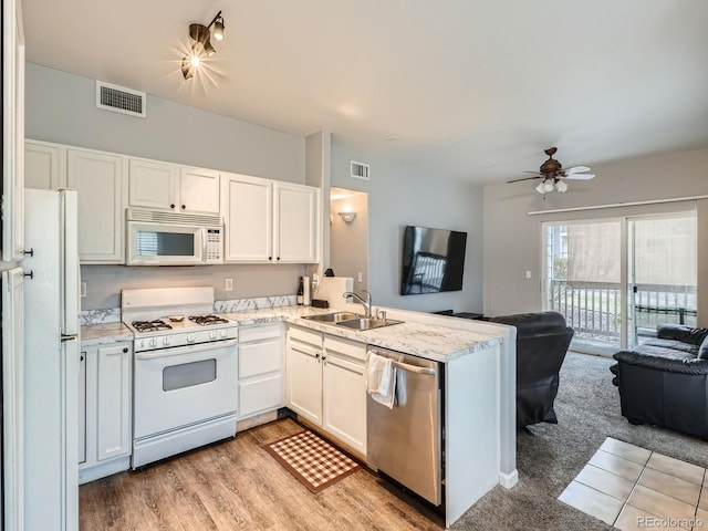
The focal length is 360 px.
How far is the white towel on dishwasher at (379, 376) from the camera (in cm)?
222.9
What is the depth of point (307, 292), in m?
4.05
